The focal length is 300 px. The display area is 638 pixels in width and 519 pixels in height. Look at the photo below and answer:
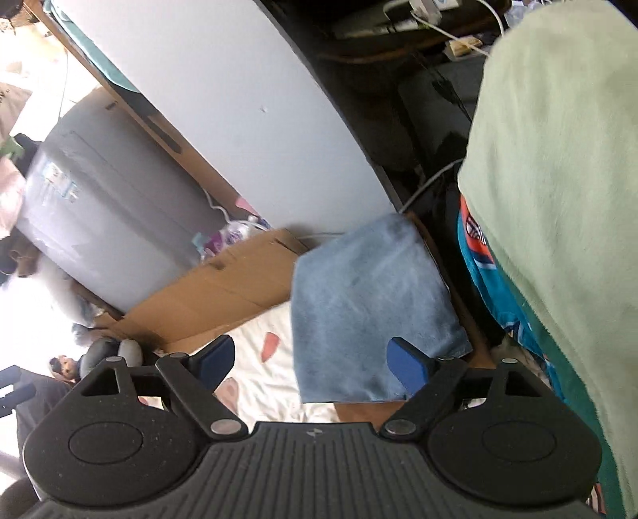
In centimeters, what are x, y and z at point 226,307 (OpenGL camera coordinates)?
(-26.7, -10.3, -83.1)

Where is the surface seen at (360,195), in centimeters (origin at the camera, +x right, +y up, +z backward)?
(8.3, 15.3, -57.7)

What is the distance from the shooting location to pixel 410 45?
42.7cm

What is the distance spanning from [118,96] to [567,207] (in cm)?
99.4

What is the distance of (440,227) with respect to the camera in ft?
1.753

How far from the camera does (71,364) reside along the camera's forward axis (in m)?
0.856

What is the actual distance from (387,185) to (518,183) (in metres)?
0.451

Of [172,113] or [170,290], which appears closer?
[172,113]

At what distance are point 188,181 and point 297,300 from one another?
0.663m

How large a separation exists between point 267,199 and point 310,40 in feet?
1.103

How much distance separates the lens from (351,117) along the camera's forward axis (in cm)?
49.0

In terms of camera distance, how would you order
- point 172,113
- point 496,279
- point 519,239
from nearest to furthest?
1. point 519,239
2. point 496,279
3. point 172,113

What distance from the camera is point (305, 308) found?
50.7 cm

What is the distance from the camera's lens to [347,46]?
472 millimetres

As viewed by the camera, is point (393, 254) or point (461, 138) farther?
point (461, 138)

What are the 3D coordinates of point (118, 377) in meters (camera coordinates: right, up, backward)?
(-0.059, -0.031, -0.069)

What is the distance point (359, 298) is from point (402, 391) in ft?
0.543

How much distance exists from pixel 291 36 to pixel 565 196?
0.441 metres

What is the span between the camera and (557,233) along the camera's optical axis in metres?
0.139

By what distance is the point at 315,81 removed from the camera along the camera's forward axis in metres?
0.407

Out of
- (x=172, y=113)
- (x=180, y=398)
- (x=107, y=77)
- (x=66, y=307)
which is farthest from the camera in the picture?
(x=66, y=307)

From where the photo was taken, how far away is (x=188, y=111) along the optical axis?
1.372ft

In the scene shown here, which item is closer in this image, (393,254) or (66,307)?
(393,254)
